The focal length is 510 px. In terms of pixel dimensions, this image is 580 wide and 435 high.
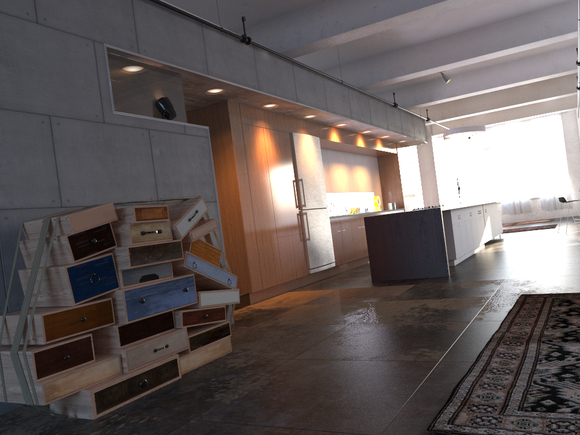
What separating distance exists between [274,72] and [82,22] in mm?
3061

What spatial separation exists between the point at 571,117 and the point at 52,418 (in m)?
19.4

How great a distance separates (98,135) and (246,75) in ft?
8.26

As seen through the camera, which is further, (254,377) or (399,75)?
(399,75)

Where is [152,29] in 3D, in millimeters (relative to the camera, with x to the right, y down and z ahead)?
(-1320, -1811, 5018)

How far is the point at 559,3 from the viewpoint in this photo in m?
8.10

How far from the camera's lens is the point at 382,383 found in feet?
9.57

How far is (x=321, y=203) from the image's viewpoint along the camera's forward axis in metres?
8.65

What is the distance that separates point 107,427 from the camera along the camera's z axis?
2842mm

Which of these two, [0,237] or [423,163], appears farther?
[423,163]

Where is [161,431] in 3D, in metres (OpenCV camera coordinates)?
(-0.66, 1.11, 2.66)

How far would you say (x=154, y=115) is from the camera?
505cm

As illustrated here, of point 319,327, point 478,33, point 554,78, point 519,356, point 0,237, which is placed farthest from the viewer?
point 554,78

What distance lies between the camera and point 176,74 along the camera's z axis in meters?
5.40

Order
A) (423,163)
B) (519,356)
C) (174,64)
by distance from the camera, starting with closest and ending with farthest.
1. (519,356)
2. (174,64)
3. (423,163)

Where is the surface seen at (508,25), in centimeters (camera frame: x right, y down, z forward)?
(368, -323, 852)

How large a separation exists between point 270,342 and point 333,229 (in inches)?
194

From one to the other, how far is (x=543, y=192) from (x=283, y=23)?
14.6 metres

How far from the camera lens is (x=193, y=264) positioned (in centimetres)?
401

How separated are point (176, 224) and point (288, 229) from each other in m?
4.00

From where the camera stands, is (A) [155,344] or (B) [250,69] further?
(B) [250,69]

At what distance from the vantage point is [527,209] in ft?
61.2

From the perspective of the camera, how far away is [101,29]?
4472 millimetres
